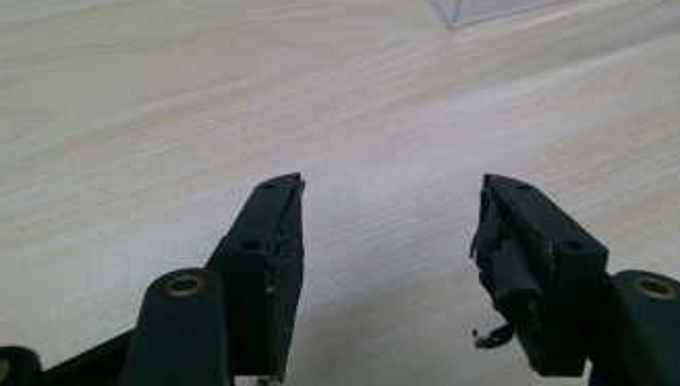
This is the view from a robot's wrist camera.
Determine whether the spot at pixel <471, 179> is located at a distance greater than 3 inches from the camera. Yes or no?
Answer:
Yes.
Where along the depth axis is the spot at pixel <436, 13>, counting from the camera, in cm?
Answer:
About 18.9 centimeters from the camera.
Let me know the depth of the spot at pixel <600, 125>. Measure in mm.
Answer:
It's roughly 160 millimeters from the lens.
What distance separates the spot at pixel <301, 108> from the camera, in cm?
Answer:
16.5 centimeters or so.
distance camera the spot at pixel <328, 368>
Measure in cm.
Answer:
Depth: 12.2 centimeters.
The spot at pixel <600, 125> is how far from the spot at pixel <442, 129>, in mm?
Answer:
It's about 58 millimeters.
